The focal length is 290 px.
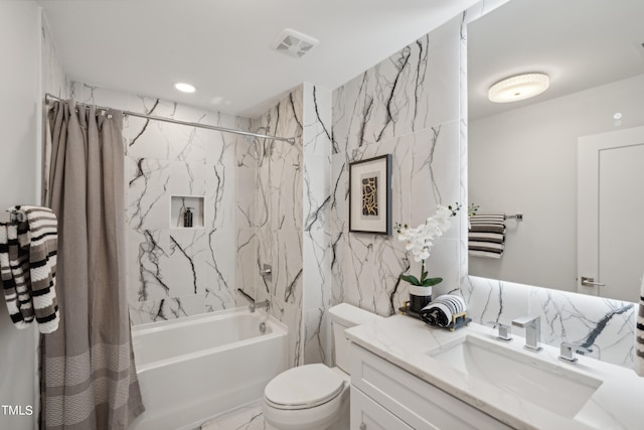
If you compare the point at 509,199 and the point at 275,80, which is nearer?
the point at 509,199

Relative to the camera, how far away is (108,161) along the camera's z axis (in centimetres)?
169

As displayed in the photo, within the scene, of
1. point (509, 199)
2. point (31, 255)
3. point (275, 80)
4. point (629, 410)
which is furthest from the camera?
point (275, 80)

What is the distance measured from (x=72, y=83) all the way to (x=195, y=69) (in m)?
1.05

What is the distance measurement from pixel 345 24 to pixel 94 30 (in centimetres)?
139

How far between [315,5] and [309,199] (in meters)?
1.24

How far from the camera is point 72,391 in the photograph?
1.53 meters

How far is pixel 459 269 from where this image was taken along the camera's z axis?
1498 mm

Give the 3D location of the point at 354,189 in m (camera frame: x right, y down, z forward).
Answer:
(0.24, -0.19, 2.13)

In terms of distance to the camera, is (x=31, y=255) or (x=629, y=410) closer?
(x=629, y=410)

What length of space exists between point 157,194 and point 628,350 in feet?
9.92

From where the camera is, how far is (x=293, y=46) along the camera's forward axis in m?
1.75

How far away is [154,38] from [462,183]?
1.91m

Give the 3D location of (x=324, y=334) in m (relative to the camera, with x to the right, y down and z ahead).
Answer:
(0.02, 0.97, 2.33)

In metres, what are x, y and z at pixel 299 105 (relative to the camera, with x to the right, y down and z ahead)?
(-0.18, -0.88, 2.30)

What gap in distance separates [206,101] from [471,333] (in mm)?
2649

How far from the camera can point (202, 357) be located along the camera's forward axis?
203 centimetres

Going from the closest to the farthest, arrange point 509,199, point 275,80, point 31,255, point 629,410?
1. point 629,410
2. point 31,255
3. point 509,199
4. point 275,80

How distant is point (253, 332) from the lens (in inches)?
110

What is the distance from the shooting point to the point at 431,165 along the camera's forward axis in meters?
1.61

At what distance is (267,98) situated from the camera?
2523 mm

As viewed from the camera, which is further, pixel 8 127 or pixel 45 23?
pixel 45 23

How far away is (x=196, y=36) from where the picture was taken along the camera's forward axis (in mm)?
1655
